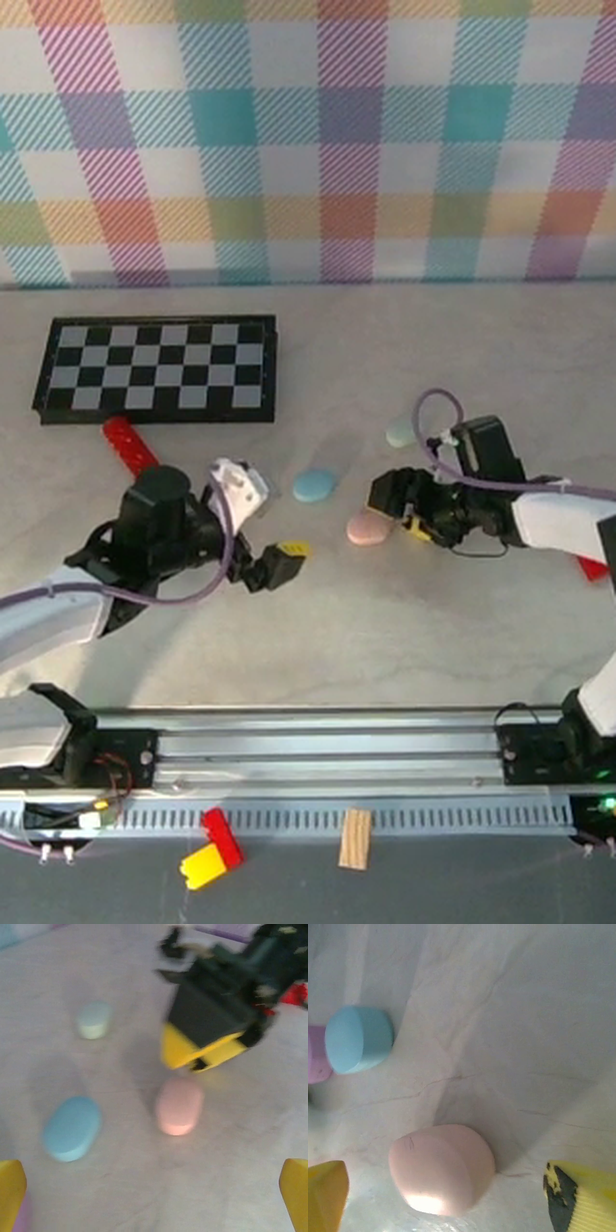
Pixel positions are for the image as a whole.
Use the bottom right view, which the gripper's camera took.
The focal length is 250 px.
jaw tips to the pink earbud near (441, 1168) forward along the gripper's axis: 1 centimeter
